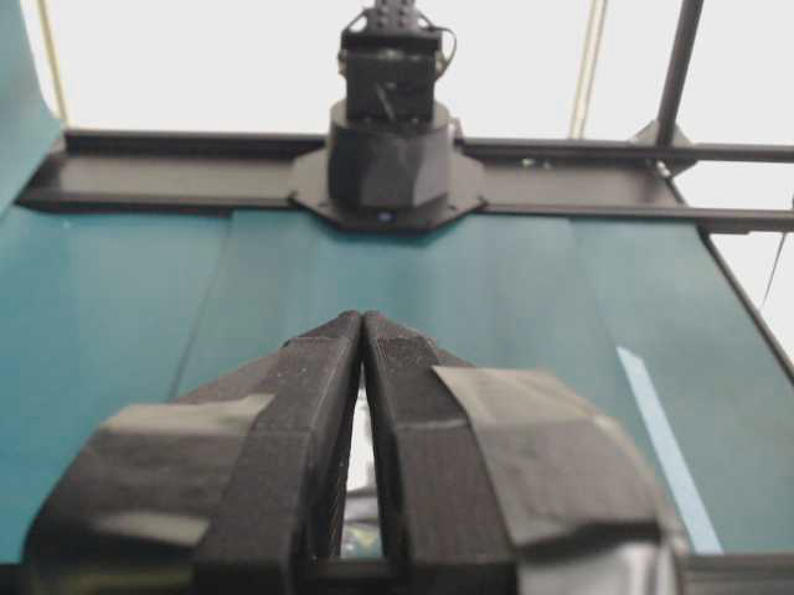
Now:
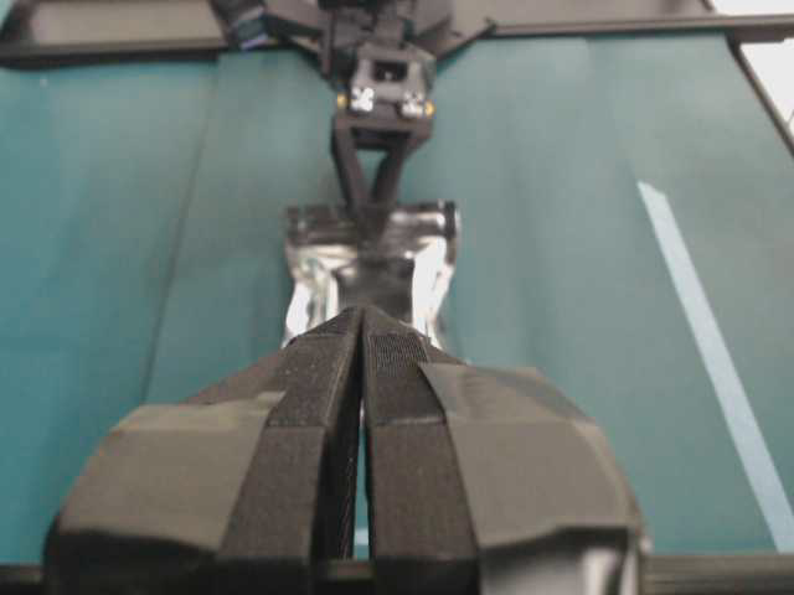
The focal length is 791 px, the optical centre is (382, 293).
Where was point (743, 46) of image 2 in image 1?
[713, 236]
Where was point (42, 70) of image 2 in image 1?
[67, 214]
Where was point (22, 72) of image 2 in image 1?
[48, 215]
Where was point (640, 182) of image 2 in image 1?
[619, 347]
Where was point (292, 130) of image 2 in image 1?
[296, 282]
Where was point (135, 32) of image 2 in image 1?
[157, 188]
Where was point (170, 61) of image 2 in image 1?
[187, 215]
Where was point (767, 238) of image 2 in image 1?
[738, 404]
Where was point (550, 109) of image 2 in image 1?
[536, 278]
